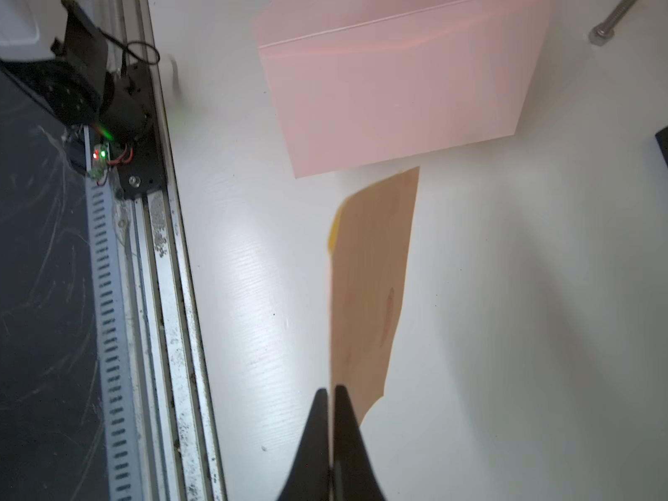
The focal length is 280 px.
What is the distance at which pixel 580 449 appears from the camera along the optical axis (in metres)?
0.277

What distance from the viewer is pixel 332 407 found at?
8.3 cm

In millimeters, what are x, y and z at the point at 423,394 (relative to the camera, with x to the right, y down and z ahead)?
(93, 140, 299)

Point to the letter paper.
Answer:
(373, 282)

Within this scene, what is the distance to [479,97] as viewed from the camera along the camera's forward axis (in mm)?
253

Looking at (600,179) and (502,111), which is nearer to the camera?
(502,111)

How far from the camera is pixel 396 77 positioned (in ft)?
0.760

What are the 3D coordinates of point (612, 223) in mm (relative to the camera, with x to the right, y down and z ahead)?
(300, -27, 311)

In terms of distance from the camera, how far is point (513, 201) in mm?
326

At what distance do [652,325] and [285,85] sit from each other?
1.350 ft

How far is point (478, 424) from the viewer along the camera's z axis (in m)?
0.289

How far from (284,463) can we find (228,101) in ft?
1.417

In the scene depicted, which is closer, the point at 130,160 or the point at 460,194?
the point at 460,194

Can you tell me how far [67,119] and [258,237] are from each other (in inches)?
9.86

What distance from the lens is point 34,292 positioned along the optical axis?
0.365 metres

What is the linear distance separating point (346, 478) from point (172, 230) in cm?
38.5

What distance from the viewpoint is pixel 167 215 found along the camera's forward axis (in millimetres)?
370

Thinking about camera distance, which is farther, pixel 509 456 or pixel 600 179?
pixel 600 179
